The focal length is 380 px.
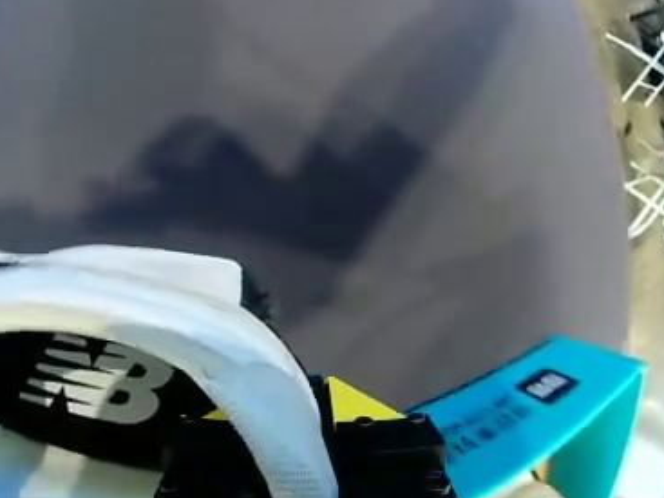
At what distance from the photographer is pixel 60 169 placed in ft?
0.800

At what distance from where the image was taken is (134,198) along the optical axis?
267mm

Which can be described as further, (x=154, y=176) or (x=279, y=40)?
(x=279, y=40)

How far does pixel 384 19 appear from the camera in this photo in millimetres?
327

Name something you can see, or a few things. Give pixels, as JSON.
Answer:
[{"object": "dark insole", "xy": [75, 381]}]

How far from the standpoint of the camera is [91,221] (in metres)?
0.257

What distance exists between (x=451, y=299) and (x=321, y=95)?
231 millimetres

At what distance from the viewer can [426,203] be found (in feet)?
1.153

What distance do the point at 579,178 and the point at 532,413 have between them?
0.318 m

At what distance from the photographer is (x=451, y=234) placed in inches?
14.31

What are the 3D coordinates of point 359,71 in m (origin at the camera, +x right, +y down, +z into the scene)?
(0.026, -0.161, 0.321)

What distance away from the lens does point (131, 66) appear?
256 mm

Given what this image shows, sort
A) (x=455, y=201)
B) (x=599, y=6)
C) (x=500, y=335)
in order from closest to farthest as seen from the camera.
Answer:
(x=455, y=201), (x=500, y=335), (x=599, y=6)

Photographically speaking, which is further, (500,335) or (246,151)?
(500,335)

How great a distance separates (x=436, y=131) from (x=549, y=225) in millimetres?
195

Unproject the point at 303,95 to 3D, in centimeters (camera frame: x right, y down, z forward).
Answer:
(-2.3, -13.0, 30.6)

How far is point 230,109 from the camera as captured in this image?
0.287 metres

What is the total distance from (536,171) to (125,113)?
0.433 meters
